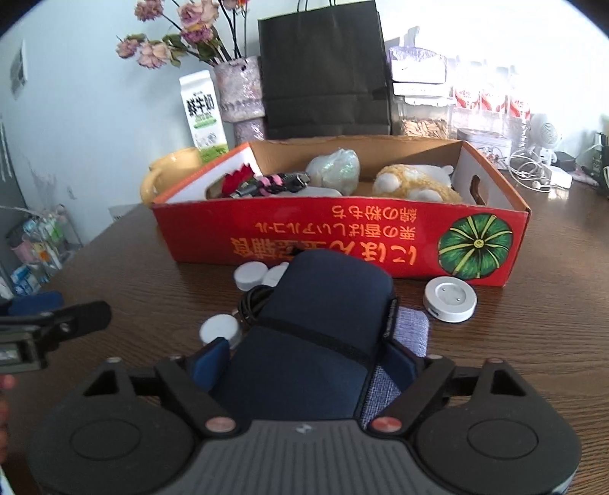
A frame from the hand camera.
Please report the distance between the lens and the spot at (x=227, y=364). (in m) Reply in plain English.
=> From the viewpoint of this photo, the spot at (x=227, y=364) is 0.120 m away.
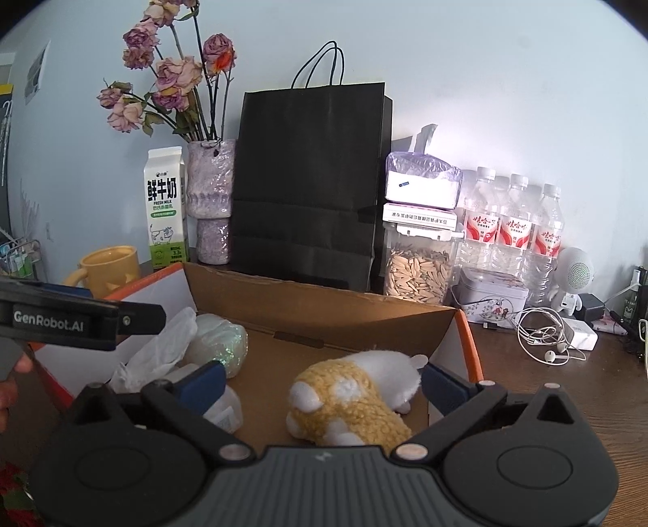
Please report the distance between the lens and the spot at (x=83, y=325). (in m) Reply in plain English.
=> From the viewpoint of this photo, the spot at (x=83, y=325) is 0.110 m away.
